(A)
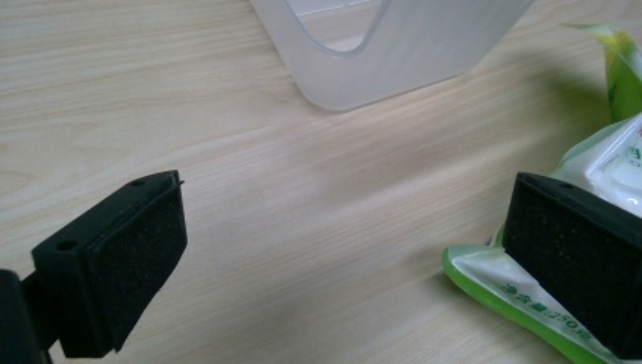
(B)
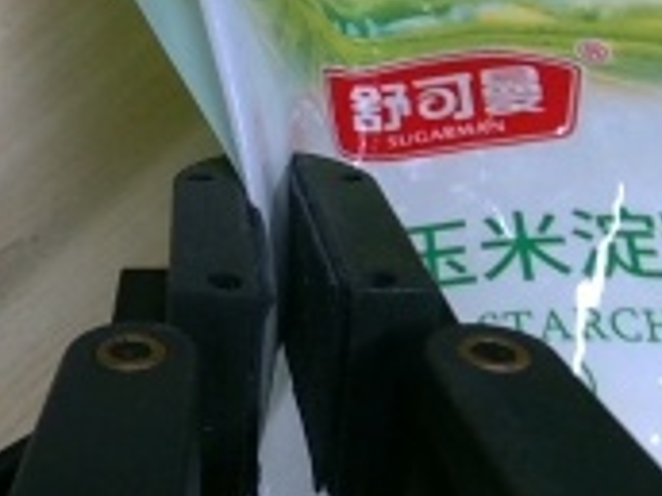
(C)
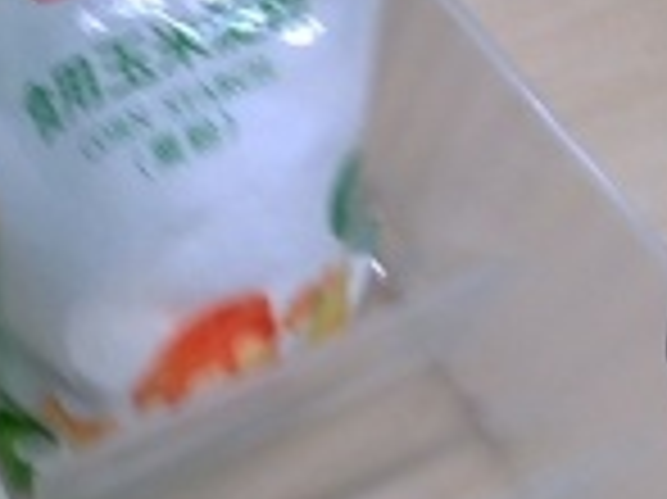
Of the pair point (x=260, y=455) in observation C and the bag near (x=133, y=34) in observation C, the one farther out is point (x=260, y=455) in observation C.
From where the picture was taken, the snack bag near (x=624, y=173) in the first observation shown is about 16.0 cm away.
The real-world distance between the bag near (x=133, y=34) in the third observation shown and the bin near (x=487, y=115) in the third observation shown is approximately 10.9 cm.
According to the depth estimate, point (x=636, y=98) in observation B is 14.9 cm from the camera.
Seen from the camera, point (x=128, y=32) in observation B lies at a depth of 15.6 cm.
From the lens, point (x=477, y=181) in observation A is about 18.9 cm away.
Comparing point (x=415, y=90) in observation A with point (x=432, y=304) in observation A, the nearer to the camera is point (x=432, y=304) in observation A.
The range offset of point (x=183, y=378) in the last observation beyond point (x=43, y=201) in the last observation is 3.8 cm.
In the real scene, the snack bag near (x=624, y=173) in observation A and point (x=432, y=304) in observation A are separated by 11.4 cm, point to point.
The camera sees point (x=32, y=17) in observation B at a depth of 15.0 cm.
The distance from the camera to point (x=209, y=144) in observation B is 15.6 cm.
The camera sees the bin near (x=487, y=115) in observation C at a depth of 25.2 cm.
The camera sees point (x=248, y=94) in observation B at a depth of 10.6 cm.
